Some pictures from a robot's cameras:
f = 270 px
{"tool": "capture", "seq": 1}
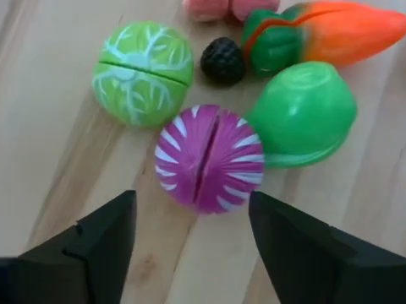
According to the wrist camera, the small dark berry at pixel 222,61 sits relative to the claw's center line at 5.3 centimetres up.
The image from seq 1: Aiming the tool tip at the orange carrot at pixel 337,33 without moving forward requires 7.7 centimetres to the right and 6.7 centimetres up.
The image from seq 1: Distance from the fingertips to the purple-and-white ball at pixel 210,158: 2.3 centimetres.
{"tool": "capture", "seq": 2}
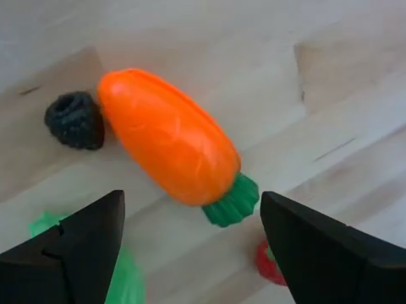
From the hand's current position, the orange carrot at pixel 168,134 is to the left.
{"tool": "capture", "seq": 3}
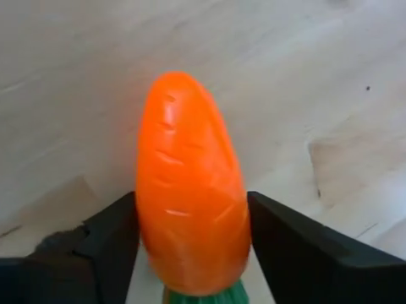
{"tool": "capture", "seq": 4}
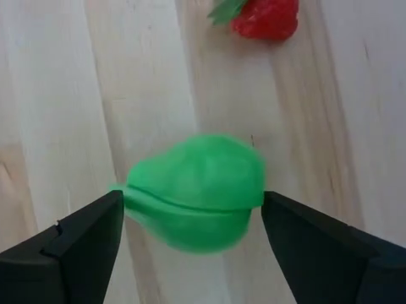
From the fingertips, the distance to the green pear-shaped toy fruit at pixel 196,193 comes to 0.5 centimetres.
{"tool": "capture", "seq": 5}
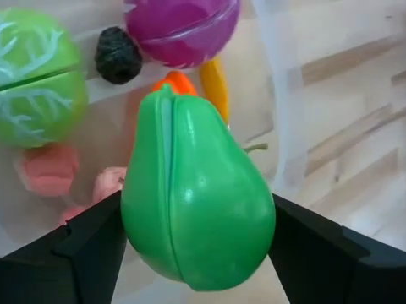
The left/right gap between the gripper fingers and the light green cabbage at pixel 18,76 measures 6.3 centimetres to the left.
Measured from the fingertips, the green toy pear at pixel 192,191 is 3.5 centimetres away.
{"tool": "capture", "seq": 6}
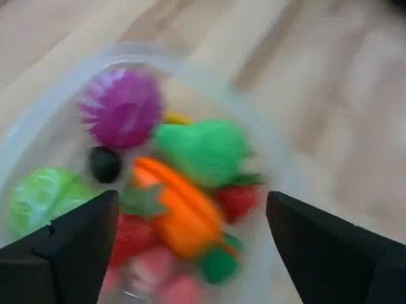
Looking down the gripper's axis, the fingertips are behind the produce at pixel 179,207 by 4.7 centimetres.
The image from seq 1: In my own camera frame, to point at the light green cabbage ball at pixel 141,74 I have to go up.
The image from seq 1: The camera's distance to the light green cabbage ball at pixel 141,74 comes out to 12.1 centimetres.
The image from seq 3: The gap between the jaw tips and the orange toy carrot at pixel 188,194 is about 2.7 centimetres.
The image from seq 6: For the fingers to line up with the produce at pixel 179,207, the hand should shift 0.4 centimetres to the left.
